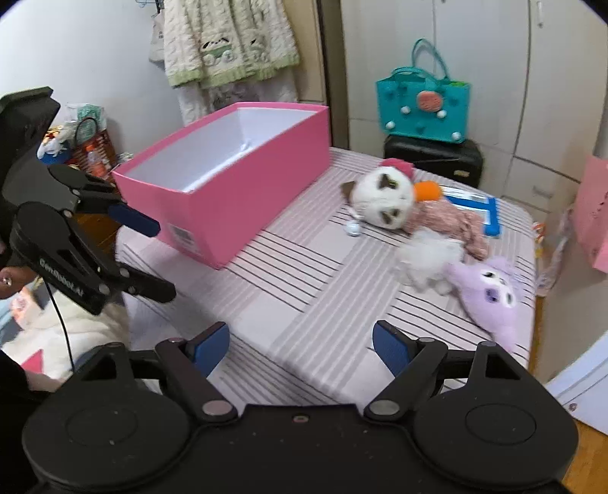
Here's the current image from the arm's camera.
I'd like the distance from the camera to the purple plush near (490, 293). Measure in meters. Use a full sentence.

In camera coordinates, the purple plush near (490, 293) has a depth of 0.226 m.

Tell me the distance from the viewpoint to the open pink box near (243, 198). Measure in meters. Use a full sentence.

The open pink box near (243, 198) sits 0.321 m from the camera.

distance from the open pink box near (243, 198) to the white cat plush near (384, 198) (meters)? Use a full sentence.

Measured point to point, the open pink box near (243, 198) and the white cat plush near (384, 198) are 0.162 m apart.

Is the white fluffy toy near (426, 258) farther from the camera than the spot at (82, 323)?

No.

